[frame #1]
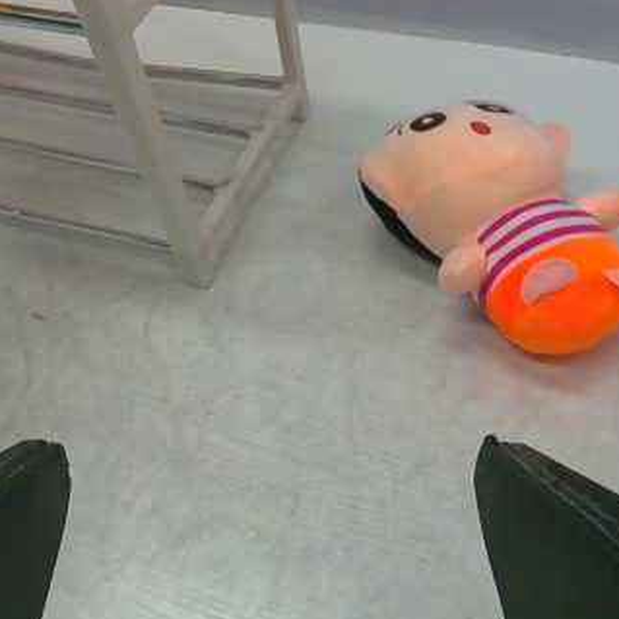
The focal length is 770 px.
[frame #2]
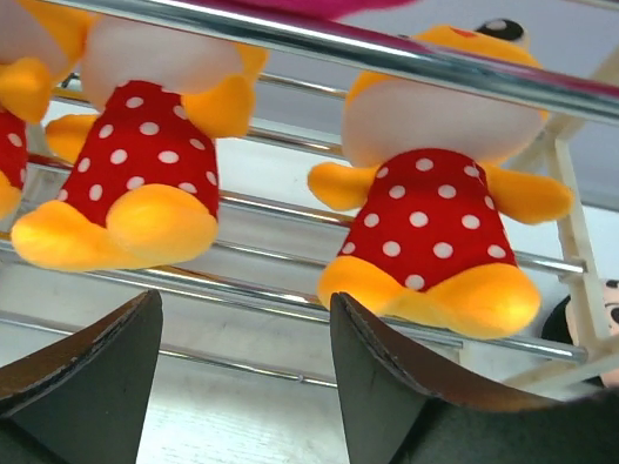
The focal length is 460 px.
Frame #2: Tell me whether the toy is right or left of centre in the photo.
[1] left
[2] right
1

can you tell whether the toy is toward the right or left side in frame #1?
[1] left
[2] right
2

